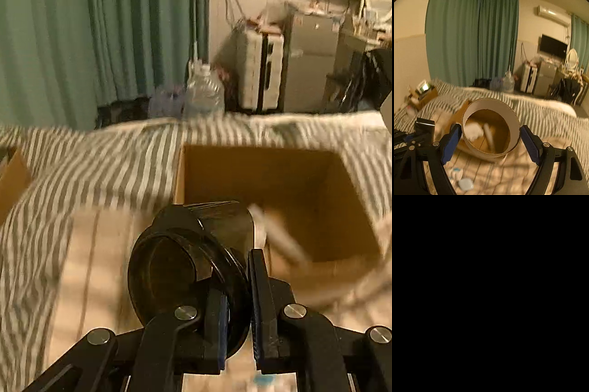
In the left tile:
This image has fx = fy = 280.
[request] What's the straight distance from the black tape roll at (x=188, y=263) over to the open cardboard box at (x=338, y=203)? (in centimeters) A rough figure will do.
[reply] They're about 31cm apart.
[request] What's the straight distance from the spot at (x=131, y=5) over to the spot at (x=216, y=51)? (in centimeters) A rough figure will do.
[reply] They're about 80cm apart.
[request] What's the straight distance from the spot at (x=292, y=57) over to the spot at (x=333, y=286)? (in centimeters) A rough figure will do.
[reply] They're about 191cm apart.
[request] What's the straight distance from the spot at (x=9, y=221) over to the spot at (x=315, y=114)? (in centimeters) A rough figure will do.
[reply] They're about 219cm apart.
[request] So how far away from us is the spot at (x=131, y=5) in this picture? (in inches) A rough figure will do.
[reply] It's roughly 70in from the lens.
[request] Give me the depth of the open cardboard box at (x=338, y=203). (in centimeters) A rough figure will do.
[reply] Approximately 35cm.
